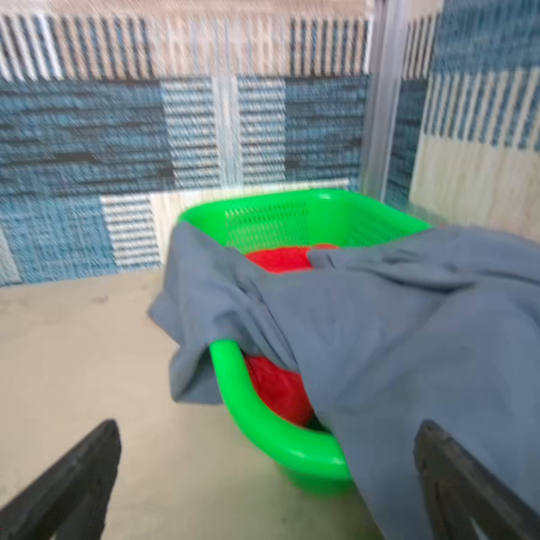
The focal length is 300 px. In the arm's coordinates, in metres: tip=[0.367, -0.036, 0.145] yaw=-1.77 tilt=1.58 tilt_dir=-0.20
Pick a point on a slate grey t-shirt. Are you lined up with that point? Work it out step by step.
Slate grey t-shirt: at (473, 350)
Spot straight below the gripper: below the image
Error right in the image ~ 0.099 m
Error up in the image ~ 0.051 m
Image right, in the arm's axes = (cos(yaw), sin(yaw)) = (cos(-1.77), sin(-1.77)) = (-0.198, -0.980)
Image up, in the arm's axes = (-sin(yaw), cos(yaw)) = (0.980, -0.198)
Move = error right * image right + error up * image up = 0.099 * (-0.198, -0.980) + 0.051 * (0.980, -0.198) = (0.030, -0.107) m
Target = tip + move = (0.367, -0.036) + (0.030, -0.107) = (0.397, -0.143) m
Distance to move = sqrt(0.030**2 + (-0.107)**2) = 0.111 m
Lined up (within 0.02 m)? 0.111 >= 0.02, so no
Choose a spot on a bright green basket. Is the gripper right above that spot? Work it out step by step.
Bright green basket: at (300, 215)
Spot straight below the gripper: below the image
Error right in the image ~ 0.053 m
Error up in the image ~ 0.399 m
Image right, in the arm's axes = (cos(yaw), sin(yaw)) = (cos(-1.77), sin(-1.77)) = (-0.198, -0.980)
Image up, in the arm's axes = (-sin(yaw), cos(yaw)) = (0.980, -0.198)
Move = error right * image right + error up * image up = 0.053 * (-0.198, -0.980) + 0.399 * (0.980, -0.198) = (0.381, -0.131) m
Target = tip + move = (0.367, -0.036) + (0.381, -0.131) = (0.748, -0.167) m
Distance to move = sqrt(0.381**2 + (-0.131)**2) = 0.403 m
Lined up (within 0.02 m)? 0.403 >= 0.02, so no
